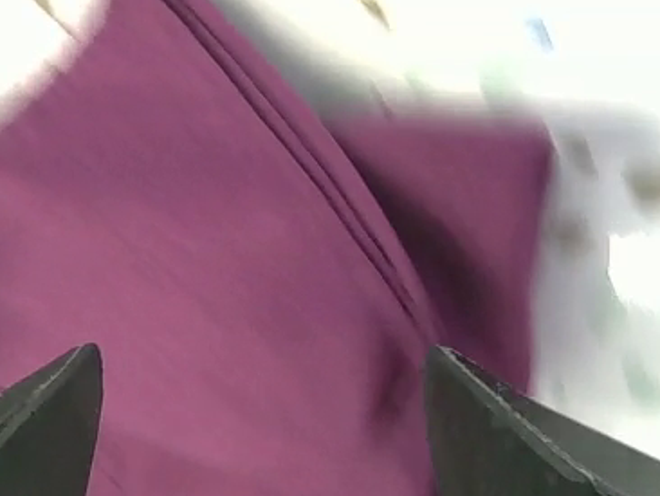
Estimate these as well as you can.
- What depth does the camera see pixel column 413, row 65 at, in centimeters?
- Roughly 23.5 cm
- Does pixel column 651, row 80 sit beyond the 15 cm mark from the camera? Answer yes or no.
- Yes
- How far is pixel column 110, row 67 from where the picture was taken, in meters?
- Roughly 0.245 m
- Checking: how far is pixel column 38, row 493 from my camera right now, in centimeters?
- Roughly 10.2 cm
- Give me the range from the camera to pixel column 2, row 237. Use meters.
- Roughly 0.274 m
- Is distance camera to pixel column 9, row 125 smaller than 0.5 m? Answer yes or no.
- Yes
